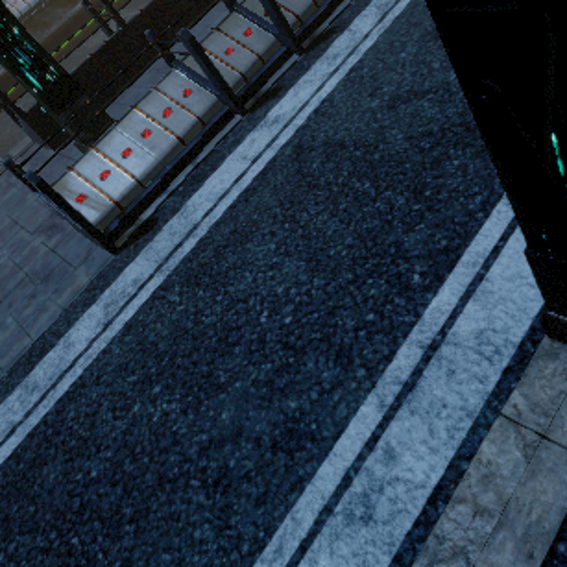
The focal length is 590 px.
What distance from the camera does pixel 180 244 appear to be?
6.34 metres

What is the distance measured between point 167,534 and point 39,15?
758 inches

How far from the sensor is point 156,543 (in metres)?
4.33

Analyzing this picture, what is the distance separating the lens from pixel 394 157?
537 centimetres

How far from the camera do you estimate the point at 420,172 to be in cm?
507

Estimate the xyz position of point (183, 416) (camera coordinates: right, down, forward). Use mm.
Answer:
(-760, 995, 4873)

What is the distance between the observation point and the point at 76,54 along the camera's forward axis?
17328 millimetres

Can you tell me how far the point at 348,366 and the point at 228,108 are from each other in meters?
4.29

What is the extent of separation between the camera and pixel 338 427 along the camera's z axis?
4069 mm

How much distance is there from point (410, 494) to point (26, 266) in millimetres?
6017

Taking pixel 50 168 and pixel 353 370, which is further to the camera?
pixel 50 168

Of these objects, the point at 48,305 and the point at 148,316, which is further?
the point at 48,305

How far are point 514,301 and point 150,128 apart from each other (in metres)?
5.05

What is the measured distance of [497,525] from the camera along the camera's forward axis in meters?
3.21

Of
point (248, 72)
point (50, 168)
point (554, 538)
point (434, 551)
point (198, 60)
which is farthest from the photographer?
point (50, 168)

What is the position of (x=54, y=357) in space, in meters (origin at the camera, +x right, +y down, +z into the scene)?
(-2.28, 0.69, 6.28)

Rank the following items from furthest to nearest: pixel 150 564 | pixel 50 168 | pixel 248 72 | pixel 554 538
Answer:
pixel 50 168, pixel 248 72, pixel 150 564, pixel 554 538

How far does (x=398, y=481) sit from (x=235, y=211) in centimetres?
339

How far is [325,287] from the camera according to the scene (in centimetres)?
487

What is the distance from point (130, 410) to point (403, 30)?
507 centimetres

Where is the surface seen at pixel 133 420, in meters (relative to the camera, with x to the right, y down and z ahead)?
(-1.20, 1.07, 5.14)

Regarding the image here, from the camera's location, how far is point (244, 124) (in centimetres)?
721

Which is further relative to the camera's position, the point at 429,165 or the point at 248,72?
the point at 248,72
